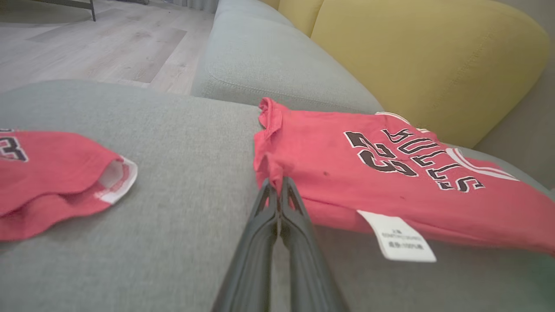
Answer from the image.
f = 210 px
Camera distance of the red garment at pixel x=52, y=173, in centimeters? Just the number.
14.1
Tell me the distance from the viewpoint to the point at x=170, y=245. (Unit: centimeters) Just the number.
14.0
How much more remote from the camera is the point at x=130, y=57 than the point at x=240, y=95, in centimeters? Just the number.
69.7
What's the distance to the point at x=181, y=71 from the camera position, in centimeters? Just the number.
123.7
